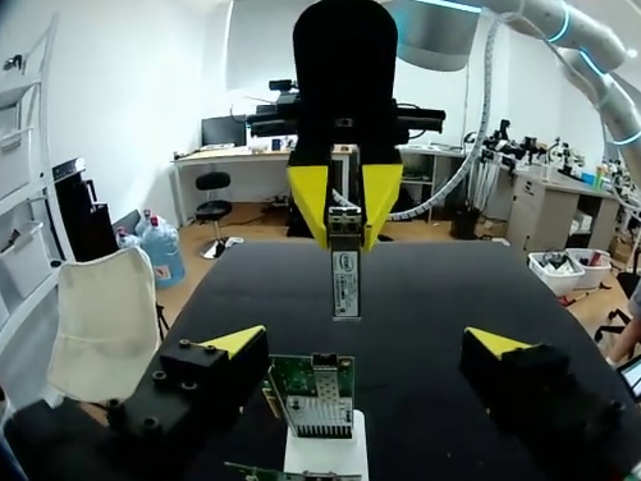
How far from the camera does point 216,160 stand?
232.7 centimetres

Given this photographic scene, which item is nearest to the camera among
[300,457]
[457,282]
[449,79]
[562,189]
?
[300,457]

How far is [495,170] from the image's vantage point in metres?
2.018

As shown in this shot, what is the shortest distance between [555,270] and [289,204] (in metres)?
2.634

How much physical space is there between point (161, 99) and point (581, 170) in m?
4.254

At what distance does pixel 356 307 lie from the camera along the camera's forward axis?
0.148m

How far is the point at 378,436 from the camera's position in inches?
8.74

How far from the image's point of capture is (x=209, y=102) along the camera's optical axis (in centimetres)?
274.9

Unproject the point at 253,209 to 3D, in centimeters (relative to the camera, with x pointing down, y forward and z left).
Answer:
(-35.5, 304.3, 77.6)

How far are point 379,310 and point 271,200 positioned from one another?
283.0 centimetres

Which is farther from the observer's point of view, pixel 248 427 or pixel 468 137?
pixel 468 137

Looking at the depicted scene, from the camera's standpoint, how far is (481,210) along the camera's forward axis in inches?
88.34

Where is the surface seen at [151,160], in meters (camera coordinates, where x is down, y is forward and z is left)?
(-0.719, 2.099, 1.625)

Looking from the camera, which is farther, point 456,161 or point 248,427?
point 456,161

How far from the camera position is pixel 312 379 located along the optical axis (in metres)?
0.161

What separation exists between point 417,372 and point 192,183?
9.896 feet

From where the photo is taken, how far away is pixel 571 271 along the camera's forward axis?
123.4 cm

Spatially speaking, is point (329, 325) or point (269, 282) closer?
point (329, 325)

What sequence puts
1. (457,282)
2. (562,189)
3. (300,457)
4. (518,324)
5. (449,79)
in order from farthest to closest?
(449,79) → (562,189) → (457,282) → (518,324) → (300,457)

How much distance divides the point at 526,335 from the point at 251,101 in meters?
3.175

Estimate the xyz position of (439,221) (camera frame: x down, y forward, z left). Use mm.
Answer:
(-190, 2571, -1216)

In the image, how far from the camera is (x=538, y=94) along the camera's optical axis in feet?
6.299

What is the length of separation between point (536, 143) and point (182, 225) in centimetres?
348.0
